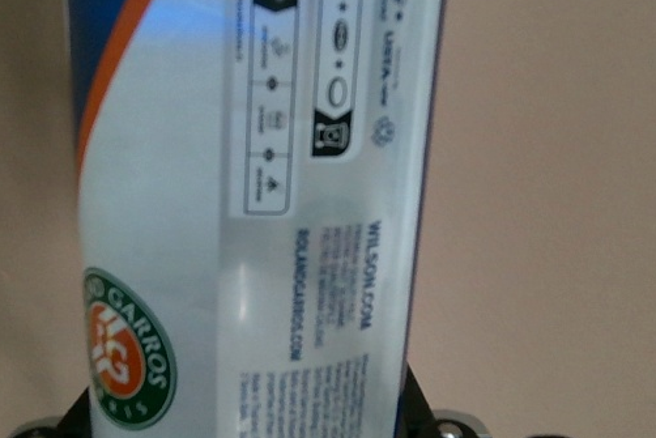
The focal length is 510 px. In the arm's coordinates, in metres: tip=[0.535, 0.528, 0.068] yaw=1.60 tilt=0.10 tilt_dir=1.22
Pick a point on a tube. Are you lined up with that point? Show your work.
Tube: at (245, 417)
Going straight down, the gripper lands at: (251, 306)
Gap right in the image ≈ -0.005 m
Gap up in the image ≈ 0.030 m (measured parallel to the ground, though from here the point appears below the landing spot)
Image right, in the arm's axes = (cos(yaw), sin(yaw)) = (cos(1.60), sin(1.60)) = (-0.029, 1.000)
Image up, in the arm's axes = (-sin(yaw), cos(yaw)) = (-1.000, -0.029)
Move = gap right · image right + gap up · image up = -0.005 · (-0.029, 1.000) + 0.030 · (-1.000, -0.029) = (-0.030, -0.006) m
Goal = tip + move = (0.535, 0.528) + (-0.030, -0.006) = (0.505, 0.522) m
Length of the move = √((-0.030)² + (-0.006)²) = 0.031 m
Lined up (within 0.02 m)? 0.031 ≥ 0.02, so no
